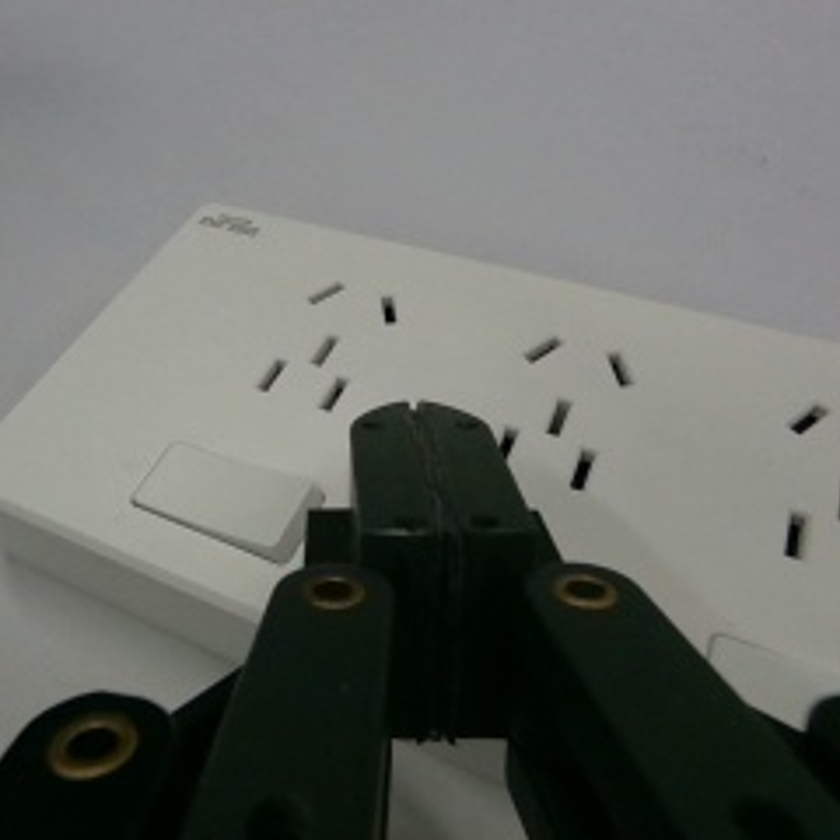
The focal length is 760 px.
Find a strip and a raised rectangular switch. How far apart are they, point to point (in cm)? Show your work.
Strip: pixel (586, 404), depth ≈ 12.8 cm
Raised rectangular switch: pixel (211, 495), depth ≈ 12.3 cm
Gap across the image ≈ 6.4 cm
Depth gap = 12.8 - 12.3 = 0.5 cm
Straight-line distance = √(gap across the image² + depth gap²) = √(6.4² + 0.5²) = 6.4 cm
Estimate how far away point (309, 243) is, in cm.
16.3
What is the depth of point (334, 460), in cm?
12.5
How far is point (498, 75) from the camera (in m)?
0.249
